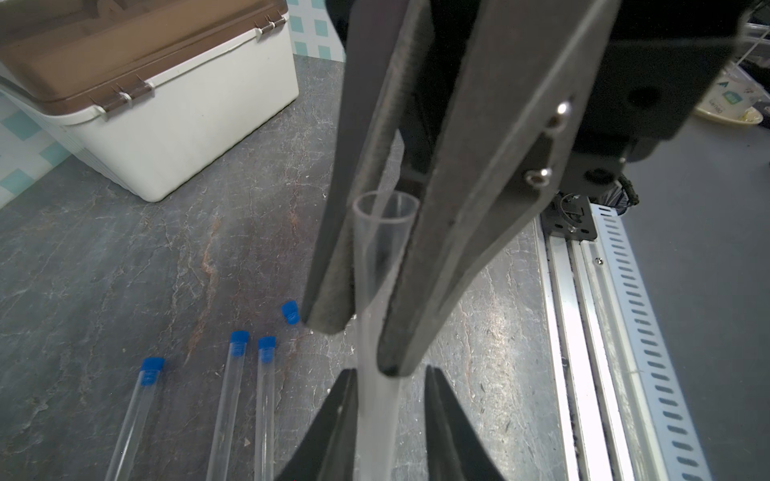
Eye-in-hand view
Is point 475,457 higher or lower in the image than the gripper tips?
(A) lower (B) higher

A

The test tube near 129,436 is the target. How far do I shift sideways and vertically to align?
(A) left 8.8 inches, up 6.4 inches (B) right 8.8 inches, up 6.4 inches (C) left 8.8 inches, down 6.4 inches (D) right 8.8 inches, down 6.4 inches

C

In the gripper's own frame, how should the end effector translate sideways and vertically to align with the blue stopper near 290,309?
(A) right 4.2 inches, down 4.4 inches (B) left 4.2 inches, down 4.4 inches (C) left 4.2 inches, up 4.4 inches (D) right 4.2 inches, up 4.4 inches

B

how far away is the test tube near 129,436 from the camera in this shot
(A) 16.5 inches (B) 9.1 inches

B

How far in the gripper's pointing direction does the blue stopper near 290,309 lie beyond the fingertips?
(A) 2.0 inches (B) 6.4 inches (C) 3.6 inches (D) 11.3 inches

B

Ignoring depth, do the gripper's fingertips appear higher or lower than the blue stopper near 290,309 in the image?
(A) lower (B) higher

A

